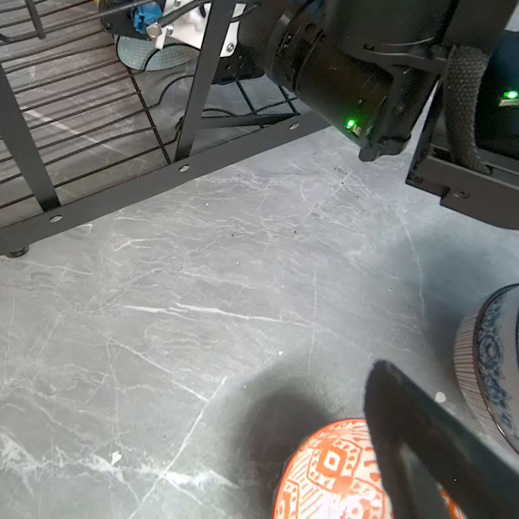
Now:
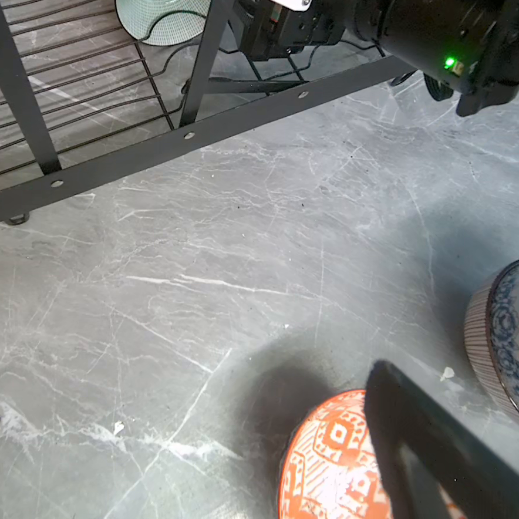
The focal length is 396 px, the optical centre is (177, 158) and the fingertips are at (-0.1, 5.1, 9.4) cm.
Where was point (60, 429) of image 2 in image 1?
[59, 460]
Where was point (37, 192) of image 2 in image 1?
[37, 227]
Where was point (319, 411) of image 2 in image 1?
[312, 440]
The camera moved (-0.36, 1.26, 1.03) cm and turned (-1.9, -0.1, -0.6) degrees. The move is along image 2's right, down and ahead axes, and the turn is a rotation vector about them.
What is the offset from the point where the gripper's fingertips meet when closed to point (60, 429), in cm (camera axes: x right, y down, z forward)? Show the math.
Same point in image 1: (59, 460)
Lens distortion: small
With the camera's turn undone = (59, 460) rotated by (1.9, 0.1, 0.6) degrees = (60, 438)
Shift in y = 438 - 429 = 9 px, too small to triangulate
Depth ≈ 26.1 cm
Right of the camera ≈ -7.7 cm
Down from the camera ≈ 16.7 cm
Offset = (right, down, depth) - fingertips = (-7.7, 16.7, 26.1) - (-0.1, 5.1, 9.4) = (-7.6, 11.6, 16.7) cm
Is that point where the fingertips would close? no
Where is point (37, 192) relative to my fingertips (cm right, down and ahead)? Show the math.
Same point in image 1: (37, 227)
Lens distortion: small, but non-square pixels can throw off triangulation
Depth ≈ 26.1 cm
Right of the camera = (x - centre x) × depth / focal length = (37 - 177) × 26.1 / 396 = -9.2 cm
Down from the camera = (y - centre y) × depth / focal length = (192 - 158) × 26.1 / 396 = 2.2 cm
Offset = (right, down, depth) - fingertips = (-9.2, 2.2, 26.1) - (-0.1, 5.1, 9.4) = (-9.1, -2.9, 16.7) cm
Is that point where the fingertips would close? no
